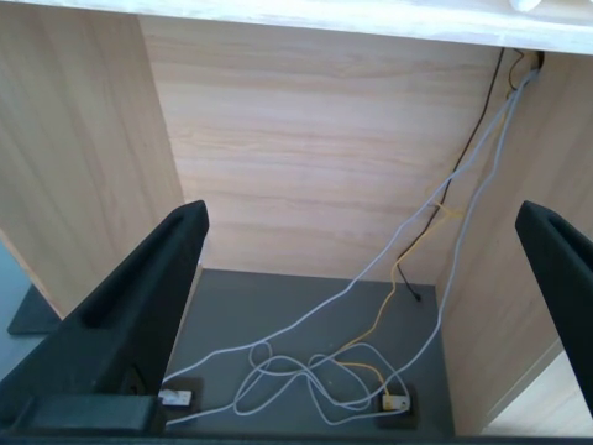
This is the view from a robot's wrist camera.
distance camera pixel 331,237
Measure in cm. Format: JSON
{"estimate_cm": 119.8}
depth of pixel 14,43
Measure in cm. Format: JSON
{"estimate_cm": 56.0}
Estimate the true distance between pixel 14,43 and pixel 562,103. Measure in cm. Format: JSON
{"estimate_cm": 79.5}
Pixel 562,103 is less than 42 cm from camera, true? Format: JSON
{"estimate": false}
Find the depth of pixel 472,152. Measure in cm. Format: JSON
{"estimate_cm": 93.4}
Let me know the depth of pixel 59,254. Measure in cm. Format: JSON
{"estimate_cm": 66.5}
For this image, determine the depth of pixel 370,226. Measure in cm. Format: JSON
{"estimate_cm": 114.8}
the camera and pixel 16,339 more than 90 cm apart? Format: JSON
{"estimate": true}
